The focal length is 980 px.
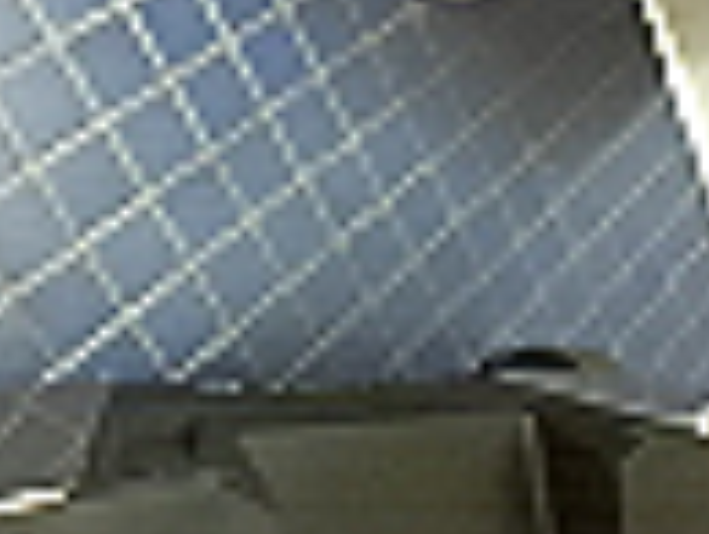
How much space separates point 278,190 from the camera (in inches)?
25.83

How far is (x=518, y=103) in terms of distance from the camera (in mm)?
793

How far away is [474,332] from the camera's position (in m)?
0.761

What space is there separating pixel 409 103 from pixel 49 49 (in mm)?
266

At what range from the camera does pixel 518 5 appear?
0.796 meters

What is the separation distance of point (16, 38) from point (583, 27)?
48.6cm

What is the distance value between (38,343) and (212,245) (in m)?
0.126

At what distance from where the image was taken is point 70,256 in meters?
0.572

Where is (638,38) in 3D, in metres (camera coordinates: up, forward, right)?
(0.209, 0.889, 0.260)

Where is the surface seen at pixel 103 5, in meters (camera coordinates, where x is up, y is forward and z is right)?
(0.154, 0.590, -0.147)

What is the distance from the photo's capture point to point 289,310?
65.9 centimetres

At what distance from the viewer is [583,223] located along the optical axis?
0.840 m

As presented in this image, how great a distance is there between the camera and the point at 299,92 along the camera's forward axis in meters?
0.670

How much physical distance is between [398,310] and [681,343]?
0.360 m

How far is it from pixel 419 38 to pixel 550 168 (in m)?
0.166

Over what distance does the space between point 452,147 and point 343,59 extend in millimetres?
115

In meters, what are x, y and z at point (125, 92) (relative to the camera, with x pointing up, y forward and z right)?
(0.104, 0.596, -0.136)

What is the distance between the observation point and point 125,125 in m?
0.594
